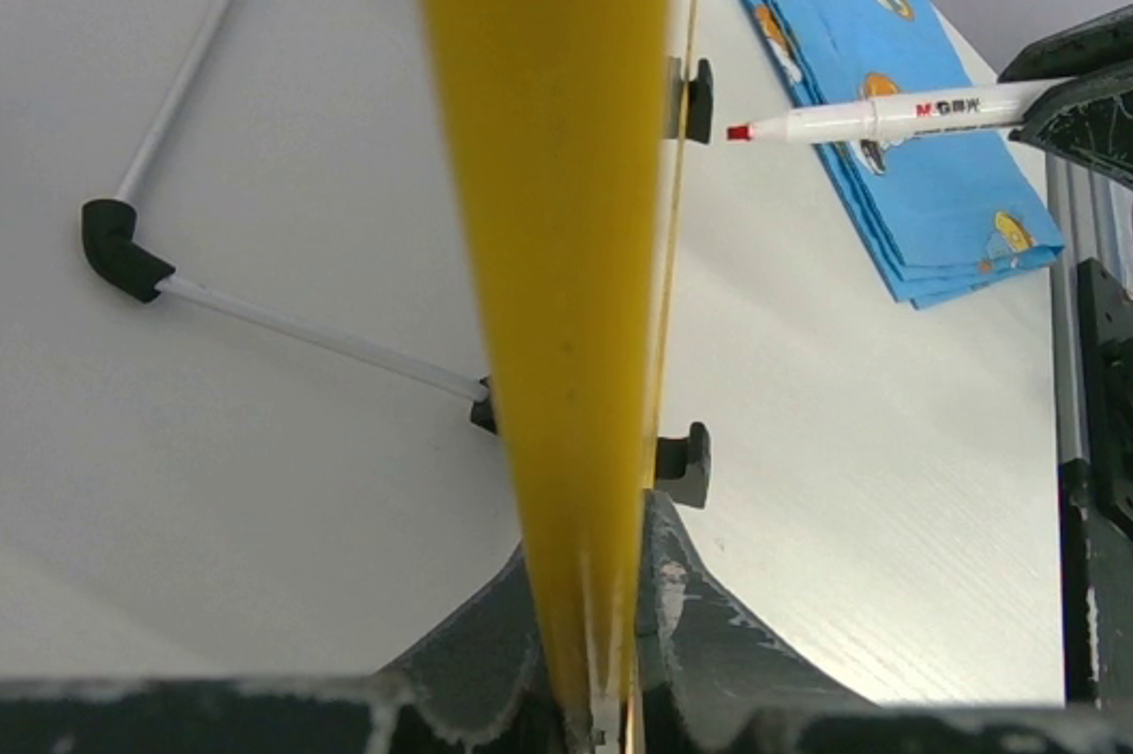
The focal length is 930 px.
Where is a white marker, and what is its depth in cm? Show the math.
Location: (962, 110)
Edges: (729, 139), (1035, 101)
Span in the image = sqrt((1035 - 729)^2 + (139 - 101)^2) = 308 px
True span ≈ 7.2 cm
Distance = focal length * true span / span in the image = 930 * 7.2 / 308 = 21.7 cm
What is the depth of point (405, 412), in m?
0.244
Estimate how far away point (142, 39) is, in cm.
24.0
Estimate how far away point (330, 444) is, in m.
0.227
